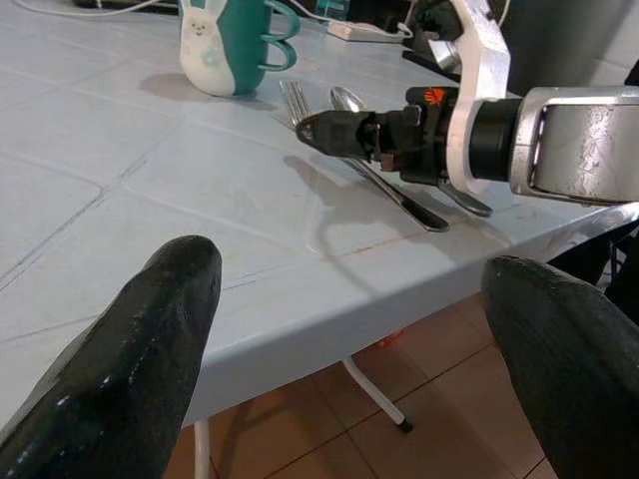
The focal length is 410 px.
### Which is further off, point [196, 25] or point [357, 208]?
point [196, 25]

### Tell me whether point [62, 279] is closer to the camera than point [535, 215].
yes

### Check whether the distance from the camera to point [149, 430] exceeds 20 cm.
no

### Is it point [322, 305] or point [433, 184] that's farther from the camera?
point [433, 184]

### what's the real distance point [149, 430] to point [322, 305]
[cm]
12.6

